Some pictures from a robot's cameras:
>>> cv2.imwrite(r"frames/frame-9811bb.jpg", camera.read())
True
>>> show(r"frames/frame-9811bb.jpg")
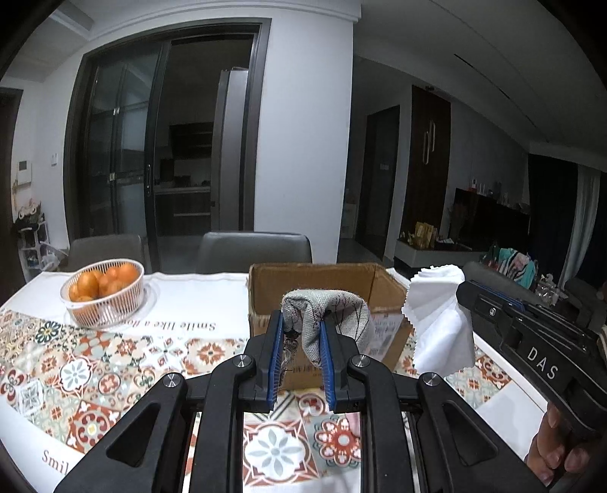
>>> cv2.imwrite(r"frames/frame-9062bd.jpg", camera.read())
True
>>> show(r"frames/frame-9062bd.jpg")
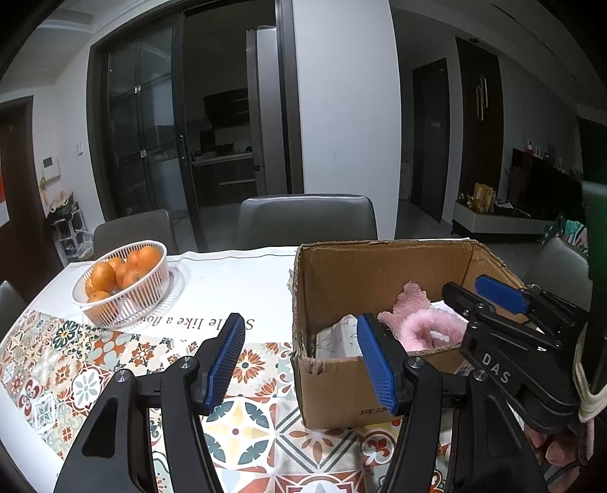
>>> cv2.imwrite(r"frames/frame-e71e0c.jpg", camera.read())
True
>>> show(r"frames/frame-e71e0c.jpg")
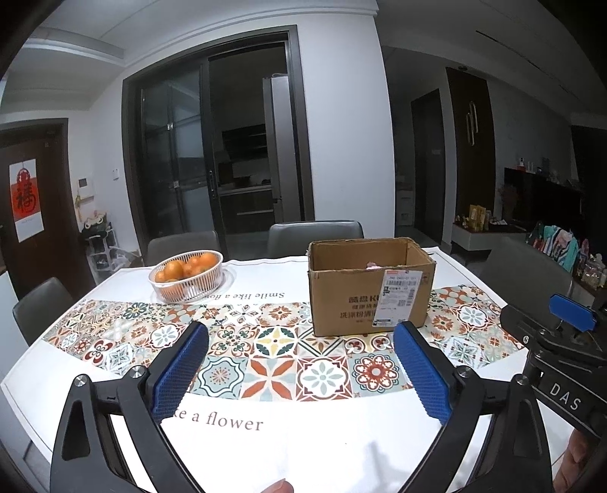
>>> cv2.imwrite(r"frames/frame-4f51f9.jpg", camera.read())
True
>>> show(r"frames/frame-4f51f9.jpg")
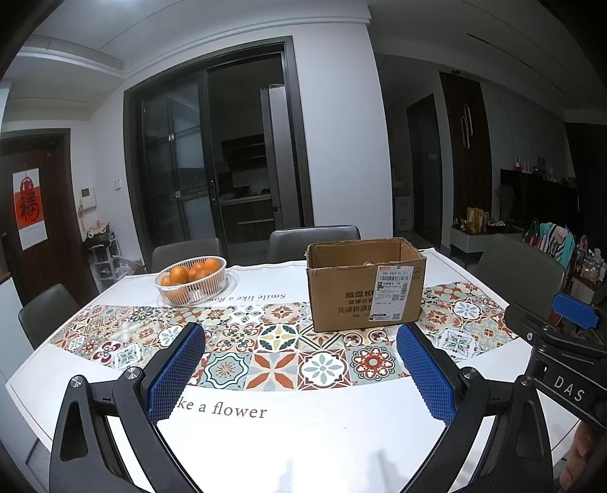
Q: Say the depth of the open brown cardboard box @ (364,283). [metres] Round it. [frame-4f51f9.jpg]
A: 0.4 m.
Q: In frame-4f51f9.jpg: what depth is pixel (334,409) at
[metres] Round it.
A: 0.3 m.
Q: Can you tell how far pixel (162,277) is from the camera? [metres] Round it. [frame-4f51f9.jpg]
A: 0.7 m.
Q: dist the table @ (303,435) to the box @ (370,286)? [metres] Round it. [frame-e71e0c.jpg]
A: 0.3 m.
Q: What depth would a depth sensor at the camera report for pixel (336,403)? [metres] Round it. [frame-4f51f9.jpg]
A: 0.3 m.
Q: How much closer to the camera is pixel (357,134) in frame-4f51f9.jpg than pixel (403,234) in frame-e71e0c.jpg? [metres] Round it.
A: 1.8 m.
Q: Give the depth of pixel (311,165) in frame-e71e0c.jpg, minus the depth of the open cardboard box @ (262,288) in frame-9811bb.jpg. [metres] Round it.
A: 1.1 m.
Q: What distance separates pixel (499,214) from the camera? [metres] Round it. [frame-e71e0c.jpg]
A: 2.1 m.
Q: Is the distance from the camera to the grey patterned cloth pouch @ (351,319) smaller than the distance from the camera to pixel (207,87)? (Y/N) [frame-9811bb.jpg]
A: Y.
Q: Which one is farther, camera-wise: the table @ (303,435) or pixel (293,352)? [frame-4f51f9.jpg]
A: Pixel (293,352).
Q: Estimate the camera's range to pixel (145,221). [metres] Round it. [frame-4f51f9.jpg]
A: 1.8 m.
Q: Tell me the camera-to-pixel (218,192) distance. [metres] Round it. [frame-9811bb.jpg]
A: 1.5 m.
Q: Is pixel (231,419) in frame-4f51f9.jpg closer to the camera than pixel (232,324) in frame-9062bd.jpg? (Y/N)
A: N.
